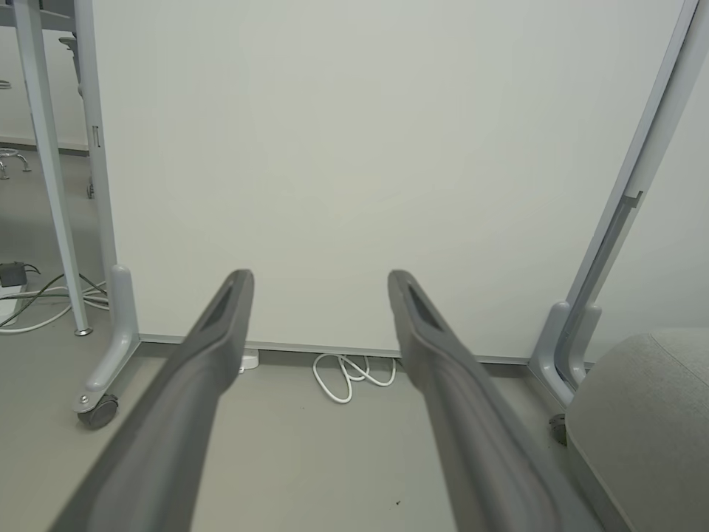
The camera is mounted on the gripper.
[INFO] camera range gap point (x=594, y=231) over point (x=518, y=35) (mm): 175
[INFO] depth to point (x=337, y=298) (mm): 777
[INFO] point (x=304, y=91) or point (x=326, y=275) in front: point (x=304, y=91)
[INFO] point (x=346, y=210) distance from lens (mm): 693
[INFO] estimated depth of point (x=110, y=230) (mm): 669
